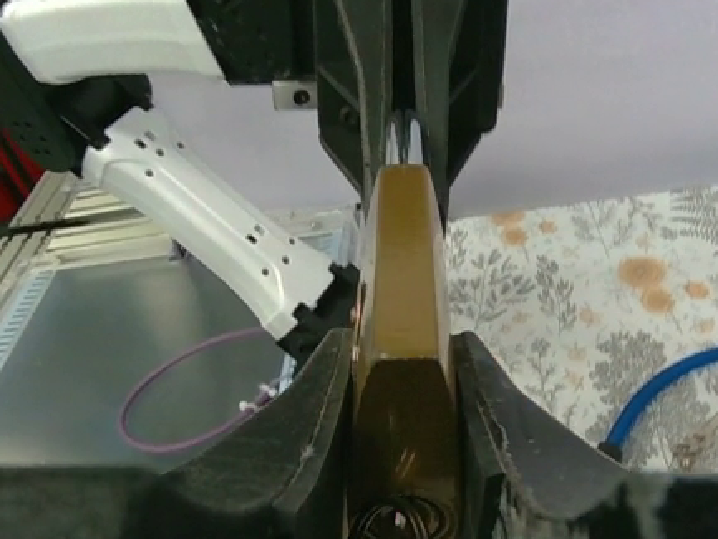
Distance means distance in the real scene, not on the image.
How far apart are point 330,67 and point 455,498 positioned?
0.16 metres

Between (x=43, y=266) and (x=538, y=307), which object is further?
(x=43, y=266)

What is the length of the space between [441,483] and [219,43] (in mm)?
306

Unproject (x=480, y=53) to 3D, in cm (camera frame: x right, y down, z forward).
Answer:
(3.9, -6.9, 22.5)

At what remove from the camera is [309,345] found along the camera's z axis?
552mm

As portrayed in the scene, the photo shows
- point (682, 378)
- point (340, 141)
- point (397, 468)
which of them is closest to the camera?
point (397, 468)

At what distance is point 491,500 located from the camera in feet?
0.27

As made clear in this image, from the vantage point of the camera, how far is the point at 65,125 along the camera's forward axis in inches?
19.68

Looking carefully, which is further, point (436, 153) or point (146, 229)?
point (146, 229)

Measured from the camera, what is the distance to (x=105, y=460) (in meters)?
0.69

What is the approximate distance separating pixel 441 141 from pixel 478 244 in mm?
601

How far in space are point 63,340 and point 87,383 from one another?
87 mm

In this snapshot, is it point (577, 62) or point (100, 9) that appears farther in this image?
point (577, 62)

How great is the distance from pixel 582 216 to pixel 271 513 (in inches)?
29.58

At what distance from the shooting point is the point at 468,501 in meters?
0.10

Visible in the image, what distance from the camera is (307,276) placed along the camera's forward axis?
0.54 metres

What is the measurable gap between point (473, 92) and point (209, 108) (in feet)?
2.06

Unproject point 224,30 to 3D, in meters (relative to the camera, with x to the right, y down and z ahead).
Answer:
(-0.064, -0.115, 0.347)

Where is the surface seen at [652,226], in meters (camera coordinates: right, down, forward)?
(0.307, -0.045, 0.728)

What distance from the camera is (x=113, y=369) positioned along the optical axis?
2.534 ft

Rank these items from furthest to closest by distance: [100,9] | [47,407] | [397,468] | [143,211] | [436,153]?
[47,407]
[143,211]
[100,9]
[436,153]
[397,468]

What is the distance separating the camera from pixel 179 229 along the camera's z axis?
21.12 inches

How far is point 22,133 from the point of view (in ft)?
1.68
